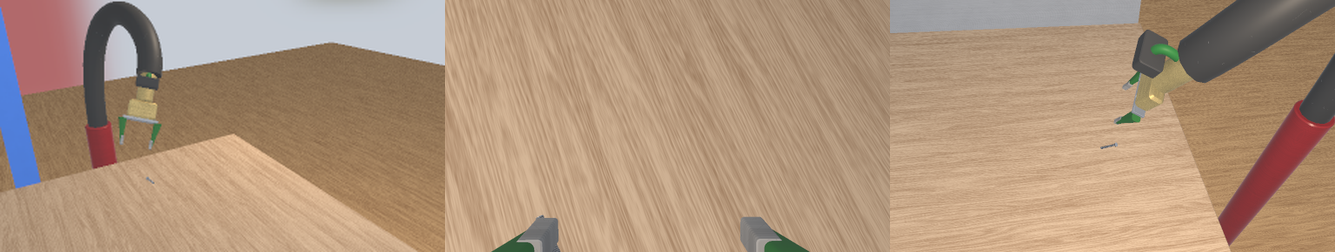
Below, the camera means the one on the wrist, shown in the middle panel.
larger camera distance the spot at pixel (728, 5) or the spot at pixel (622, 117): the spot at pixel (728, 5)
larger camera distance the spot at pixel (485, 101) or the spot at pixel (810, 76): the spot at pixel (810, 76)
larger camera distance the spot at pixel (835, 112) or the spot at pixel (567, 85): the spot at pixel (835, 112)
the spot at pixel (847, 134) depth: 342 millimetres
